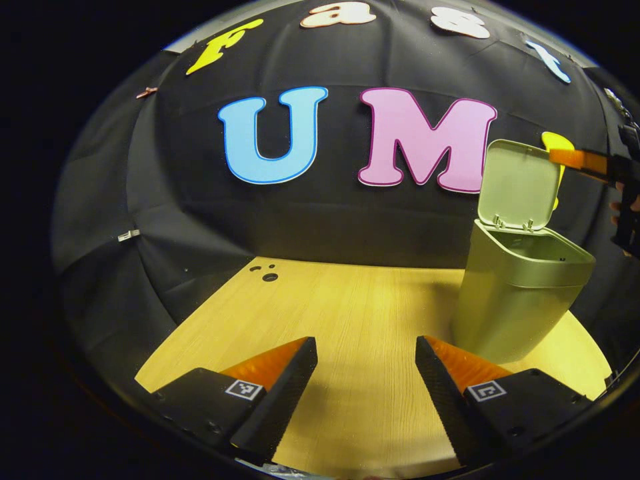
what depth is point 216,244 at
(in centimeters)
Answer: approx. 75.8 cm
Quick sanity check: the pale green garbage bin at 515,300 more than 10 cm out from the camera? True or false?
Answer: true
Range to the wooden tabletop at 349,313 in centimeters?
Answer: approx. 49.1 cm
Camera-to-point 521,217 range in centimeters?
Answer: approx. 28.4 cm
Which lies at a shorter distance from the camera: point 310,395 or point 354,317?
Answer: point 310,395
